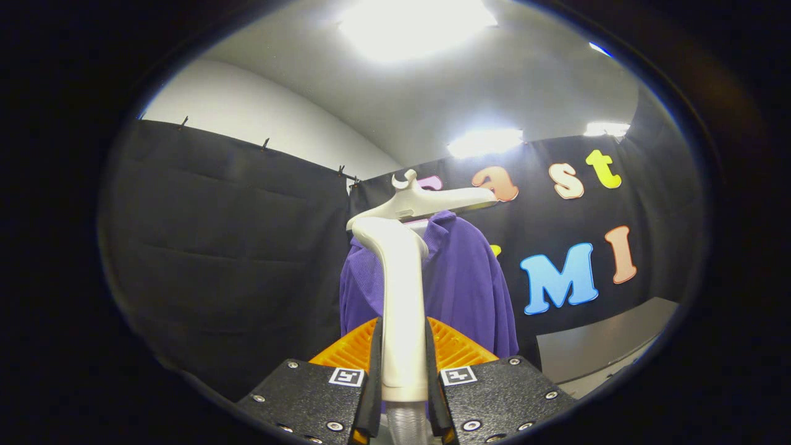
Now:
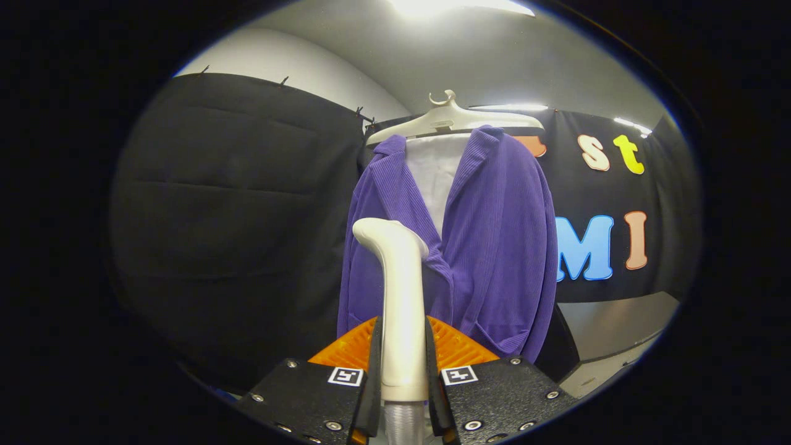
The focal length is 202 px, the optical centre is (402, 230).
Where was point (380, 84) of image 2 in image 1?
[359, 133]
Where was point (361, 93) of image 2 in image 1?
[342, 148]
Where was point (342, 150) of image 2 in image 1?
[330, 213]
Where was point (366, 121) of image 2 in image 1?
[349, 180]
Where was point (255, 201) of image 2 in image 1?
[256, 269]
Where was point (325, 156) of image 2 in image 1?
[314, 221]
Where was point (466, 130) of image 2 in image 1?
[427, 215]
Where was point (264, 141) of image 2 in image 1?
[256, 211]
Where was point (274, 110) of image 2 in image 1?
[261, 179]
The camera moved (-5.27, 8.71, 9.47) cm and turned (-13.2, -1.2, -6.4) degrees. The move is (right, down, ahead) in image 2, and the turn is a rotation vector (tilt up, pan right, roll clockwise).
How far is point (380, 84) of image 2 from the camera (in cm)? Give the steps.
Match in image 1: (359, 133)
Lens distortion: too large to triangulate
Depth ≈ 218.6 cm
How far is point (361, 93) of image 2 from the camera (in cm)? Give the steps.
Match in image 1: (342, 148)
Lens distortion: too large to triangulate
Depth ≈ 188.9 cm
